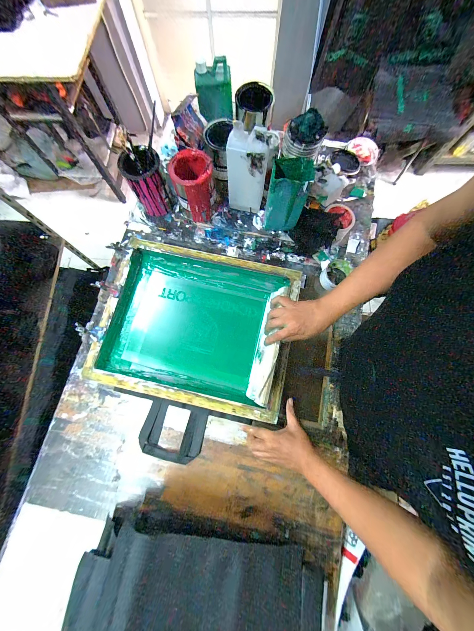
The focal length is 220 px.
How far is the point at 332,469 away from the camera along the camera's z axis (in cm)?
41.8

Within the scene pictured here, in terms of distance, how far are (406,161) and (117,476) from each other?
2.382 m

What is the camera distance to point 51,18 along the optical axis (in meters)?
1.086

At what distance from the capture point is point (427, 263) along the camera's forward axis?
32.4 cm

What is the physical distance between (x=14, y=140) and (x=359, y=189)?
2.390 metres

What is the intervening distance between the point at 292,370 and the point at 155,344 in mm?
386

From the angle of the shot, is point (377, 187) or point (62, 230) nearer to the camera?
point (62, 230)

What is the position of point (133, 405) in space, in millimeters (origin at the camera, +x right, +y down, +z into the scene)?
(-269, 236, 563)

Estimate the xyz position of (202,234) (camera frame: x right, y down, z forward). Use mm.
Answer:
(-107, -254, 677)

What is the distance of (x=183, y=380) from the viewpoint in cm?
57.3

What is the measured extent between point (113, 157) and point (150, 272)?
149.5 cm

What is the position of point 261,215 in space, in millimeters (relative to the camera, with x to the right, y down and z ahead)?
(74, -308, 665)

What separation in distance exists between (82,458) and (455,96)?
2354 millimetres

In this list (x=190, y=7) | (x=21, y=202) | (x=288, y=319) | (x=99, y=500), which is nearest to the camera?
(x=288, y=319)

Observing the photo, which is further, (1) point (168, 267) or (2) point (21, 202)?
(2) point (21, 202)

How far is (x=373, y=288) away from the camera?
0.406 meters

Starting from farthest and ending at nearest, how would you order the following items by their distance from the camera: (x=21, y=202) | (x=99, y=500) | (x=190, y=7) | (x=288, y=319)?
(x=21, y=202) → (x=190, y=7) → (x=99, y=500) → (x=288, y=319)

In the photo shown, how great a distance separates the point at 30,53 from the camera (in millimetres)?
1135

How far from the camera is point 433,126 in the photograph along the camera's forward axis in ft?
4.533

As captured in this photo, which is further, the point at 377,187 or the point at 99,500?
the point at 377,187

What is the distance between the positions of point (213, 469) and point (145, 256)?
1.970ft

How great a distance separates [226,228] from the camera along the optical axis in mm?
671

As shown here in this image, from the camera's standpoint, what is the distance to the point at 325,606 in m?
0.436
